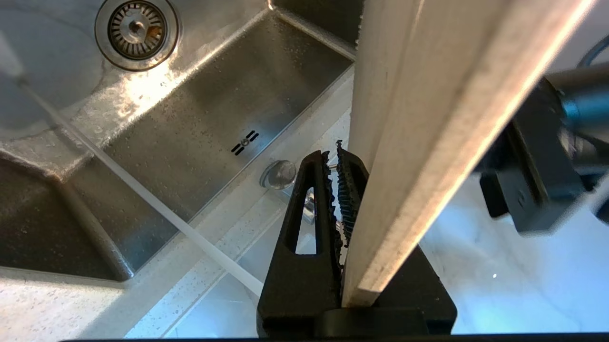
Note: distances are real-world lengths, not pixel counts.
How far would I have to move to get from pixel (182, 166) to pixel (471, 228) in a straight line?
488 mm
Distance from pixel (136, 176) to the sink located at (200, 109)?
146 mm
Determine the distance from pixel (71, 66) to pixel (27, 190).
169 mm
